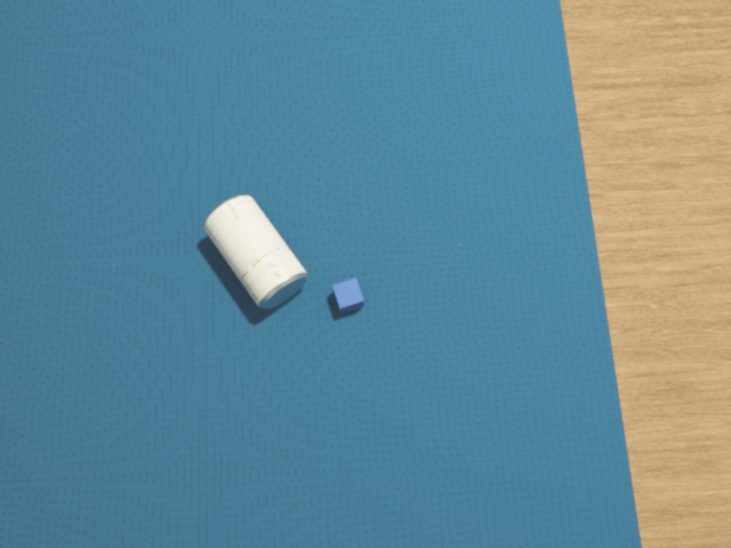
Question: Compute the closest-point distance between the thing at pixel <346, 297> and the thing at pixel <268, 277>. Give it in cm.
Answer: 3 centimeters

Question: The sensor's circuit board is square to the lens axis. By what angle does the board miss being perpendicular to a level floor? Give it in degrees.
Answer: 75 deg

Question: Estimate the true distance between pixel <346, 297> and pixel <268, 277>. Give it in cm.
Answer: 9 centimeters

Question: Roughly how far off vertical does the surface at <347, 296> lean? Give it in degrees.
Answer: 90 deg

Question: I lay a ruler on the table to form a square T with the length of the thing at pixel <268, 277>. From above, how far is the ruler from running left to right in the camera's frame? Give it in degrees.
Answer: 34 deg

